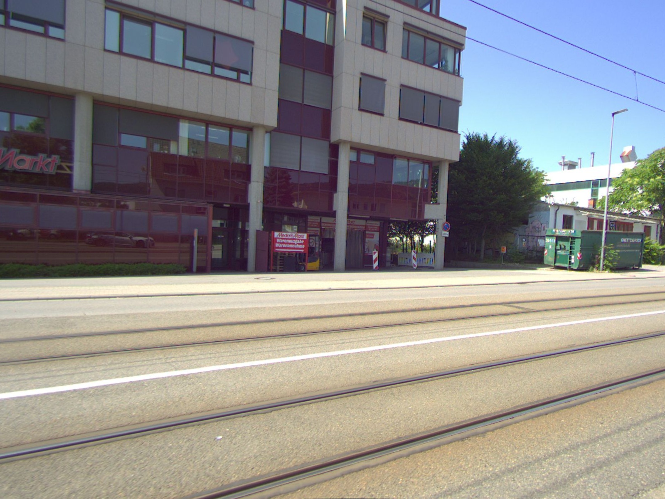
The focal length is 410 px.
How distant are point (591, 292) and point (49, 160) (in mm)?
20316

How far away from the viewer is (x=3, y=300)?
8945 mm

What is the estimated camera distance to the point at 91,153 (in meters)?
18.6

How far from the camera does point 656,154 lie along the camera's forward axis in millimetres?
36809

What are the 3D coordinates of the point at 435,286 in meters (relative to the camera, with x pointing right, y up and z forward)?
(3.30, -1.15, 12.94)

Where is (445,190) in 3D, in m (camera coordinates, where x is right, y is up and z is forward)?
(8.79, 4.39, 31.31)

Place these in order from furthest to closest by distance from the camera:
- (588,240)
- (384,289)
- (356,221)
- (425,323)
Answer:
(356,221)
(588,240)
(384,289)
(425,323)

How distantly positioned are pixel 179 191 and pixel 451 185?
19.3 metres

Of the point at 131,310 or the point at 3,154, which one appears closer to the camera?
the point at 131,310

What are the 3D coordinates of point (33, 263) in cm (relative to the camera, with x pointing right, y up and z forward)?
(-1112, -49, 1586)

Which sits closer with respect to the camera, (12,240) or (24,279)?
(24,279)

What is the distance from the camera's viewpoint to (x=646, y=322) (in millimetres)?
6925

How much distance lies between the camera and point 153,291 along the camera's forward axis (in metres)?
10.6

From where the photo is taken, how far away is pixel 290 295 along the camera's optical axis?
10.2m

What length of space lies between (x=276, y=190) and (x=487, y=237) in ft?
69.7

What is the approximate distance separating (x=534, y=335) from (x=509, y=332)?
346 mm

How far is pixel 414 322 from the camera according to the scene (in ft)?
21.3

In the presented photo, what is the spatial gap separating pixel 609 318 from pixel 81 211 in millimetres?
17927

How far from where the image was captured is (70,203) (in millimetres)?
16518

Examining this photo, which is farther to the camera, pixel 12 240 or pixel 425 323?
pixel 12 240

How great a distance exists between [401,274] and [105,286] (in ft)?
34.0

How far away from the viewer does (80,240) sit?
1684cm

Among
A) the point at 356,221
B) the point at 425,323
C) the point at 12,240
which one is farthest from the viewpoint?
the point at 356,221
